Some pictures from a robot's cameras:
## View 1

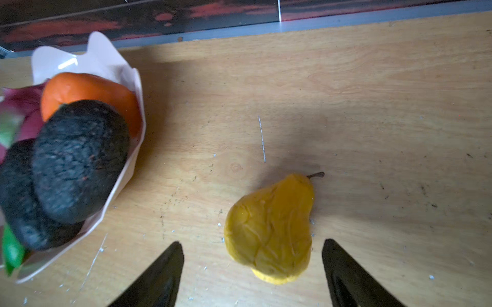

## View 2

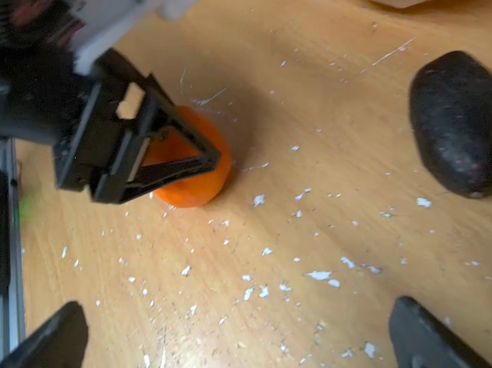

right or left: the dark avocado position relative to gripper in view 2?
Right.
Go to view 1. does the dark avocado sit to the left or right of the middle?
Left.
